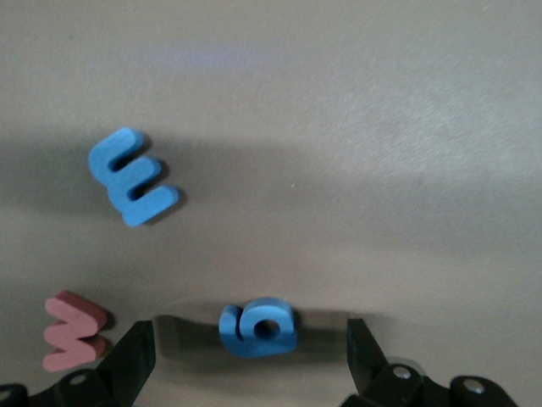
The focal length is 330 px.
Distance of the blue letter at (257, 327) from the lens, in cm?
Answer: 14.8 centimetres
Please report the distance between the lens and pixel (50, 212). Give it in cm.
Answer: 14.4 centimetres
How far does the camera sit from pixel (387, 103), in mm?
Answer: 135 millimetres
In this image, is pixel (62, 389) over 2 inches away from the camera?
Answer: yes
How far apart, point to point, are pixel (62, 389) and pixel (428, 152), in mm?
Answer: 156 millimetres
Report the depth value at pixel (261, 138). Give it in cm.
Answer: 13.8 centimetres
